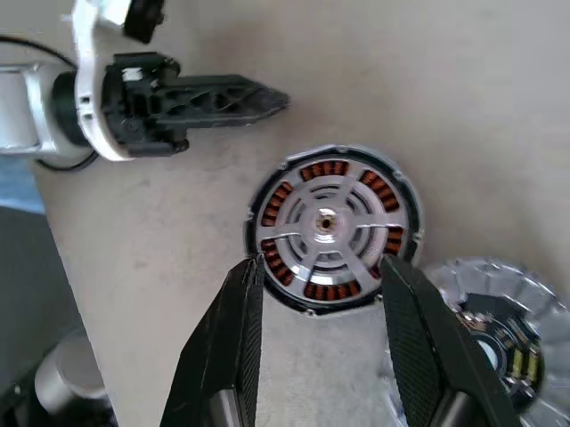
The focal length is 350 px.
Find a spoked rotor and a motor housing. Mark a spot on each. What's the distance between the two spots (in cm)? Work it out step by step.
Spoked rotor: pixel (330, 228), depth ~ 18.0 cm
Motor housing: pixel (329, 167), depth ~ 19.1 cm
Offset across the image ~ 3.2 cm
Depth offset = 19.1 - 18.0 = 1.1 cm
Distance = sqrt(offset across the image**2 + depth offset**2) = sqrt(3.2**2 + 1.1**2) = 3.4 cm
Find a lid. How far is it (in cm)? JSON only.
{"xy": [500, 329], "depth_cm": 14.9}
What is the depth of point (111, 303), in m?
0.250
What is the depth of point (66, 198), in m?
0.292
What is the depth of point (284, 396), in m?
0.185
